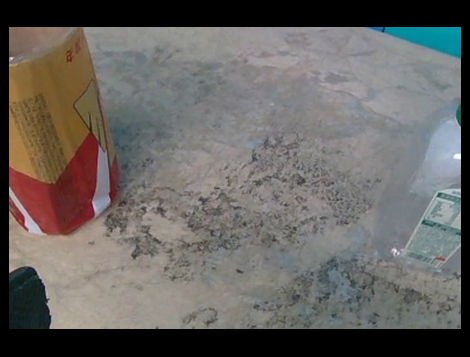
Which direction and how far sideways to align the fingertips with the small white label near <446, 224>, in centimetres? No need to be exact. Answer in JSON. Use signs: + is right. {"right_cm": 10}
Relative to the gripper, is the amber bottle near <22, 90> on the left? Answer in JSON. {"value": true}
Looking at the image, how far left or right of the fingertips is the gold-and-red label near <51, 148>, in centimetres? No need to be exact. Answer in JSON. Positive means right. {"right_cm": -11}
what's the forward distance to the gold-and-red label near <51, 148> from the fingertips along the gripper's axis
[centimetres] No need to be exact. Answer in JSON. {"value_cm": 13}
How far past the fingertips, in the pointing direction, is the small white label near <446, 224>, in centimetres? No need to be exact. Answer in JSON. {"value_cm": 14}
